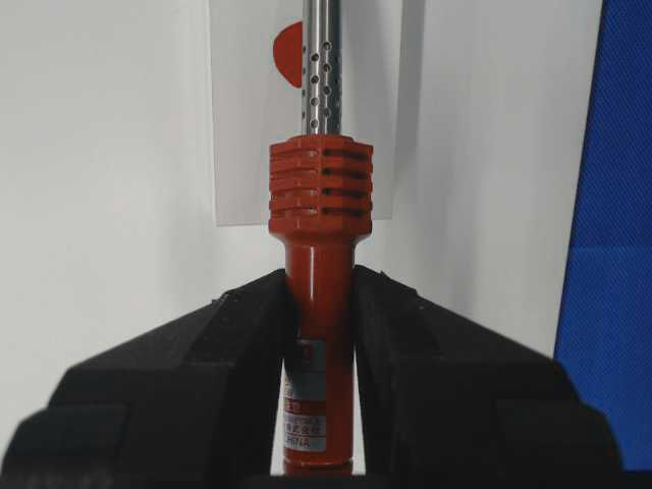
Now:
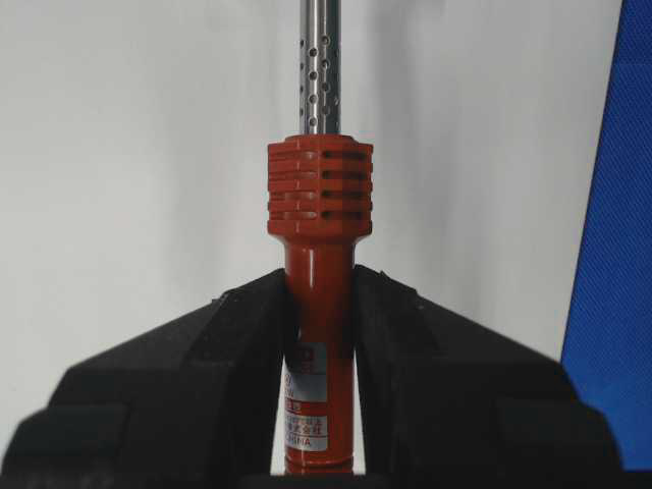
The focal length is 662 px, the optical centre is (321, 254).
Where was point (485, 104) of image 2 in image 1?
[454, 292]
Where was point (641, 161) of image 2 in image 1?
[602, 329]
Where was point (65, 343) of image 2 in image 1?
out of view
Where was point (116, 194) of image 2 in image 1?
hidden
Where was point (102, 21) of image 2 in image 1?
[105, 238]
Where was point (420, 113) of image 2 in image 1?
hidden
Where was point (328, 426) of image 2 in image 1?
moved
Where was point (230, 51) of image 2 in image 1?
[221, 258]
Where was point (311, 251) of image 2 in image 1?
moved
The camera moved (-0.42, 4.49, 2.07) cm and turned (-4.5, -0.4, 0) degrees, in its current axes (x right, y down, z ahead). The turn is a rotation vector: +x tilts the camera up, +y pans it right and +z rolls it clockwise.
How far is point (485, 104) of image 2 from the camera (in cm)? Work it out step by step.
In image 1: (454, 292)
Lens distortion: small
Without the rotation = (454, 292) rotated by (4.5, 0.4, 0) degrees = (459, 240)
Parallax in y = 240 - 104 = 136 px
Pixels from centre = 240 - 254 = -14 px
Depth = (focal length · move down - pixels from centre · move ahead) / parallax = (662 · 4.49 - (-14) · 2.07) / 136 = (2972.38 - (-28.98)) / 136 = 3001.36 / 136 = 22.1 cm
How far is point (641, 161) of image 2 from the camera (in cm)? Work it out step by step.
In image 1: (602, 329)
Lens distortion: small
Without the rotation = (602, 329) rotated by (4.5, 0.4, 0) degrees = (606, 277)
Parallax in y = 277 - 161 = 116 px
Pixels from centre = 277 - 254 = 23 px
Depth = (focal length · move down - pixels from centre · move ahead) / parallax = (662 · 4.49 - 23 · 2.07) / 116 = (2972.38 - 47.61) / 116 = 2924.77 / 116 = 25.2 cm
